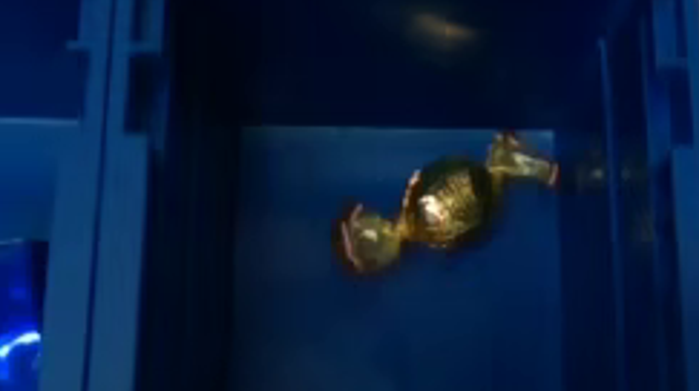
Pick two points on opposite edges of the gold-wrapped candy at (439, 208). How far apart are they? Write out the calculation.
Actual span ~ 5.5 cm
Edge pixels: (342, 263), (536, 155)
Span in pixels = sqrt((536 - 342)**2 + (263 - 155)**2) = 222 px
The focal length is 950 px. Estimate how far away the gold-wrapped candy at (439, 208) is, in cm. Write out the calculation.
Depth = focal length * actual span / span in pixels = 950 * 5.5 / 222 = 23.5 cm
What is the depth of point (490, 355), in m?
0.226
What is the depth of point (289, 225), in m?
0.229
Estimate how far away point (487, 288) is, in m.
0.229
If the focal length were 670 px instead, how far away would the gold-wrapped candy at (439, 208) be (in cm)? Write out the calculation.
Depth = focal length * actual span / span in pixels = 670 * 5.5 / 222 = 16.6 cm
